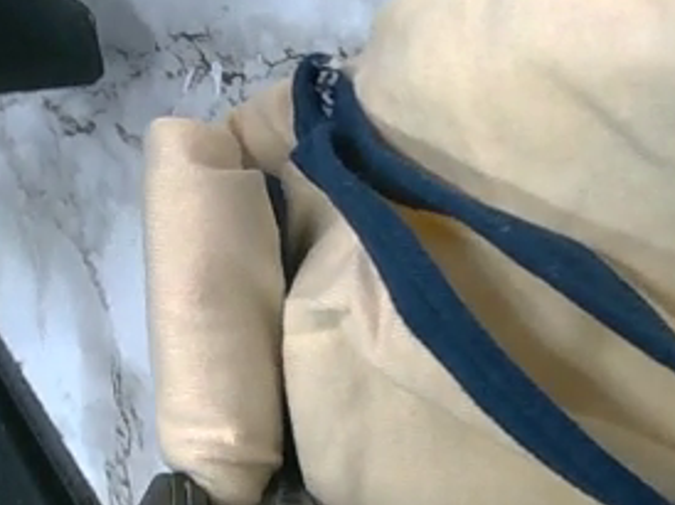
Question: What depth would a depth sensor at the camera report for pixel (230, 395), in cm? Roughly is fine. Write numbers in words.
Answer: Thirteen centimetres.

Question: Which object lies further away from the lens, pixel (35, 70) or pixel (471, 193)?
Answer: Pixel (35, 70).

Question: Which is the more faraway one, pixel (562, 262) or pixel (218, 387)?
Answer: Pixel (218, 387).

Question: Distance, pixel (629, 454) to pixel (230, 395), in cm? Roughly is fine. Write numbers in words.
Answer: Six centimetres.

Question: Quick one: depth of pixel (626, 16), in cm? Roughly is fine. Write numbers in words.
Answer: Eleven centimetres.

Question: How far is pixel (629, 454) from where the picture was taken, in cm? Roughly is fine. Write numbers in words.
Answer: Ten centimetres.

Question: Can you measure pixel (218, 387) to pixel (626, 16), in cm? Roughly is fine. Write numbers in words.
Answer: Seven centimetres.

